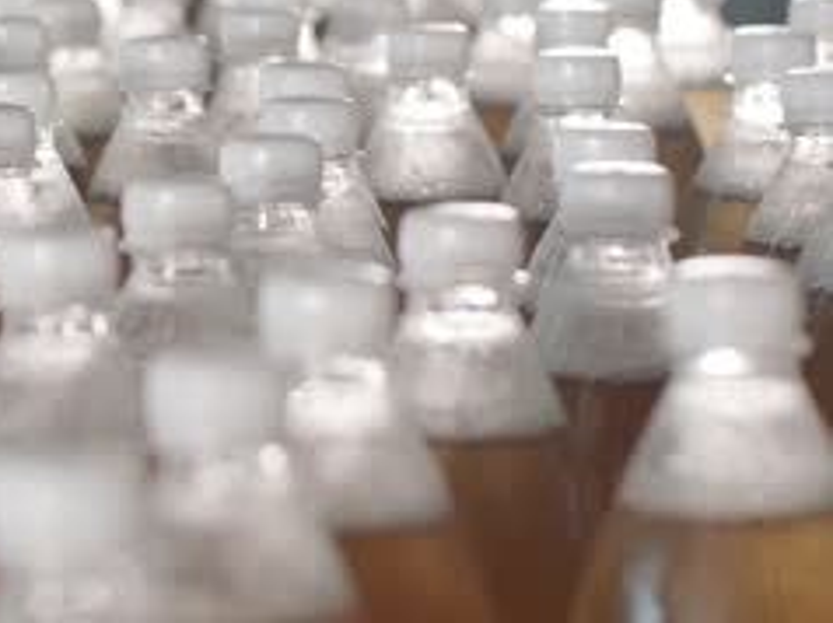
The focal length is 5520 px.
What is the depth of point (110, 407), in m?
1.198
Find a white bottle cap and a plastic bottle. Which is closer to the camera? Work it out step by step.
White bottle cap: pixel (57, 509), depth ~ 99.9 cm
Plastic bottle: pixel (607, 316), depth ~ 135.6 cm
Depths: 99.9 < 135.6
Closer to the camera: white bottle cap
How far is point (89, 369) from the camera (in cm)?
120.2
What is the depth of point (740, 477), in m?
1.176
